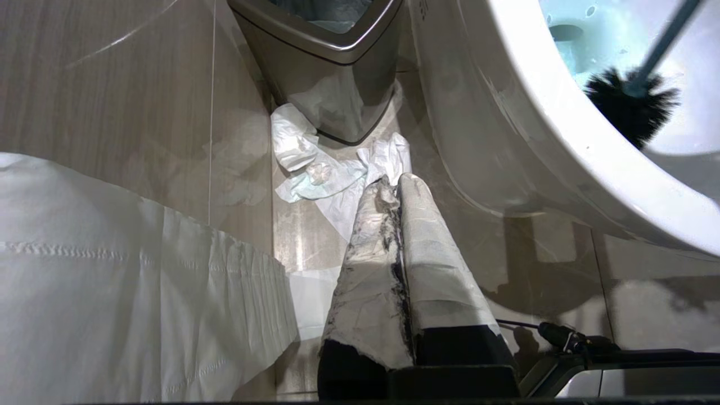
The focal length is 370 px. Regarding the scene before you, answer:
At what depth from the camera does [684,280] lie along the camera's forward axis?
66.6 centimetres

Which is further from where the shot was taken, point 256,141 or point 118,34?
point 256,141

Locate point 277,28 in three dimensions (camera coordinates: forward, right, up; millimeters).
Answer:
(463, -107, 229)

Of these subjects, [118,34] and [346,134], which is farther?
[346,134]

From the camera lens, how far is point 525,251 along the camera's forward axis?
2.228 feet

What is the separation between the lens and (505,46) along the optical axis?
1.037 ft

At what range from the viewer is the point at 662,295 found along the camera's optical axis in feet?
2.16

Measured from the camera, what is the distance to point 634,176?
28.1 centimetres

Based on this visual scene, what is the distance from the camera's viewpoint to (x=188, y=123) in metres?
0.38

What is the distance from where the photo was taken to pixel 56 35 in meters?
0.22

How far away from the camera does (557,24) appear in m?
0.52

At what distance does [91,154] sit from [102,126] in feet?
0.08

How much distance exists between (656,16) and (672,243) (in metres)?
0.36

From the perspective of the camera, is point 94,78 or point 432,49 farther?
point 432,49

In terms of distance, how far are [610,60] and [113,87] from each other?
22.90 inches

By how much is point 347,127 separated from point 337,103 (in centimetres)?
8.8

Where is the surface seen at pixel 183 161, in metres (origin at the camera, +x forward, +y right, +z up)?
(0.367, -0.180, 0.048)

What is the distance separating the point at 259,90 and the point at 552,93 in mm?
527

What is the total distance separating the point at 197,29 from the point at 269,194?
0.33 metres

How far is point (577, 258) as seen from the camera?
2.218 ft

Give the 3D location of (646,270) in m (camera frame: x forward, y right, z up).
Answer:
(0.671, 0.530, -0.115)
